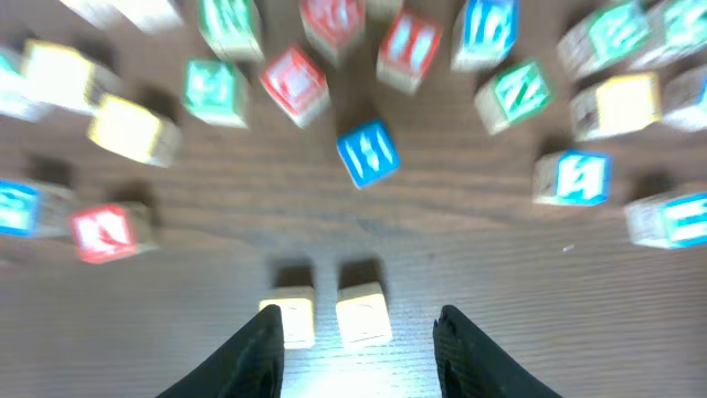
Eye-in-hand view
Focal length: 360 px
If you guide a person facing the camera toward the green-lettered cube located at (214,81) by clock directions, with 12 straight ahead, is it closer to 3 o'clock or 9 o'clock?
3 o'clock
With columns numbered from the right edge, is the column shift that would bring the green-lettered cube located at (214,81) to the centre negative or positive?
Negative
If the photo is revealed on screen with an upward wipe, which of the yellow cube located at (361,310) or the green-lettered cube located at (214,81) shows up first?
The yellow cube
